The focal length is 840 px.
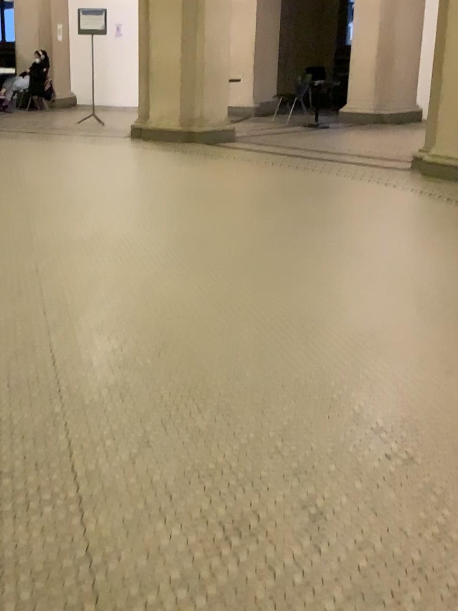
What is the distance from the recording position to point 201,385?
136 inches

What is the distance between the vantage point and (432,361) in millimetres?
3814

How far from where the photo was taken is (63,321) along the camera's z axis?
412 cm

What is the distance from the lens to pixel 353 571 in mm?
2306

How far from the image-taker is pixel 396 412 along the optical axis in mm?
3285

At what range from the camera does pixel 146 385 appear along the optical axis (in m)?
3.44

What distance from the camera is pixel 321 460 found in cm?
290

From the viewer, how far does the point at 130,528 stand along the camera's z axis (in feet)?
8.07

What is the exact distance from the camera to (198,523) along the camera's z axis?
8.18 ft
